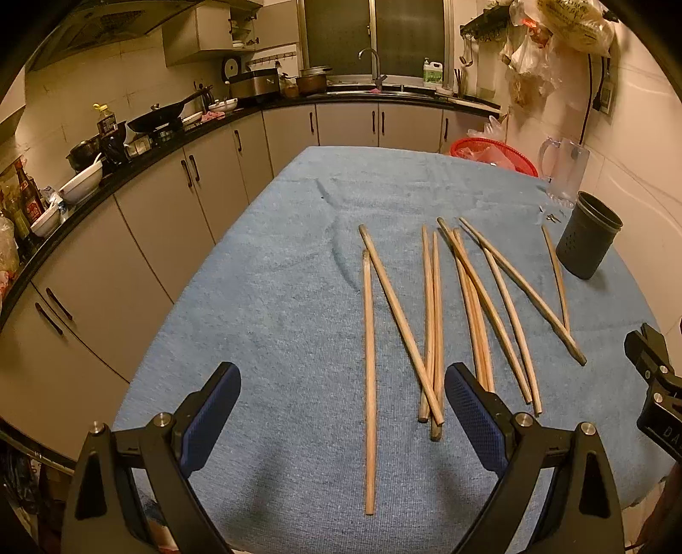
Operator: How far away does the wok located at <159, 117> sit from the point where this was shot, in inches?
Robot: 31.7 in.
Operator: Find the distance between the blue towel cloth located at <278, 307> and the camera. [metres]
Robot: 0.233 m.
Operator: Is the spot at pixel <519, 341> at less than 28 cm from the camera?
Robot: Yes.
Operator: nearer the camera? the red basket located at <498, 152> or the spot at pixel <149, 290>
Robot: The red basket located at <498, 152>.
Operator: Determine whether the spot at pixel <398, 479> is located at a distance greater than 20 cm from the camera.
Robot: No.
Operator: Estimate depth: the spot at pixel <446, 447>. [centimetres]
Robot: 14.2 cm.
